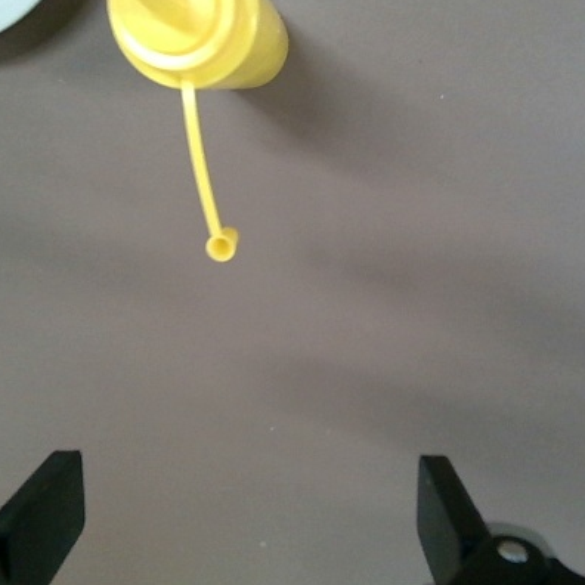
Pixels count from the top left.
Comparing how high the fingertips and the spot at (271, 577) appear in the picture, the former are higher.
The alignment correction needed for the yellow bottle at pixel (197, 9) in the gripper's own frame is 1.7 cm to the left and 13.2 cm up.
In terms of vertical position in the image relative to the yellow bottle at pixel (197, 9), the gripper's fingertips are further down.
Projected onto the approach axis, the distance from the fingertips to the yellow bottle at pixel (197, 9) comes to 1.8 cm.
